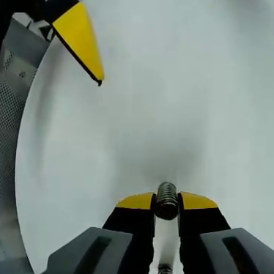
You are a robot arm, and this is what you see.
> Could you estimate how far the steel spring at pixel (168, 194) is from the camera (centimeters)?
About 11.1 cm.
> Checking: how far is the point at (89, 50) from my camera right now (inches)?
About 2.7 in.
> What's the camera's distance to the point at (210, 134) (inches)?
About 5.4 in.
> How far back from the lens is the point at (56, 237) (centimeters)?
About 14.5 cm.
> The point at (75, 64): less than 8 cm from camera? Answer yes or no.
No.
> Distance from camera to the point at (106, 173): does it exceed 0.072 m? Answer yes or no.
Yes.
